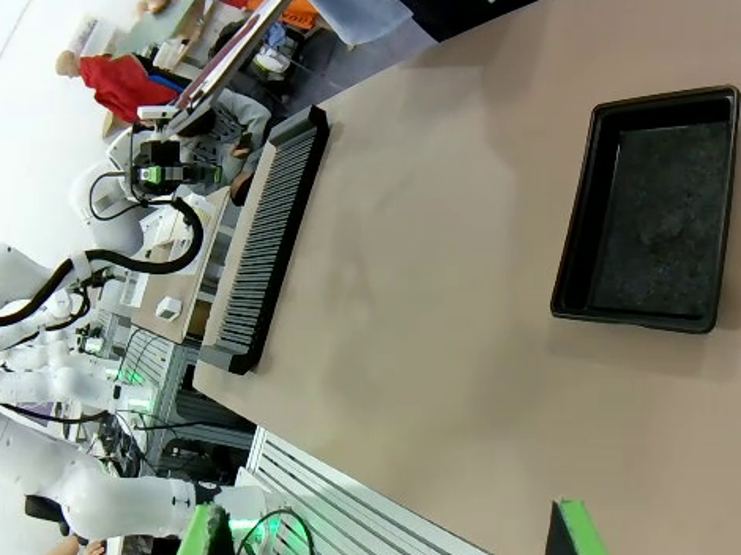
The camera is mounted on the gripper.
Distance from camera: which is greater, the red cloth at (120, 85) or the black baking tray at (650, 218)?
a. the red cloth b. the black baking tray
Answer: a
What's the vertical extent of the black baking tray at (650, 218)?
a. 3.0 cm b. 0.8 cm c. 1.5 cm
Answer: a
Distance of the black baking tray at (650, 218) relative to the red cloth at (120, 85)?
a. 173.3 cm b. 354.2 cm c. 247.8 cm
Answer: b
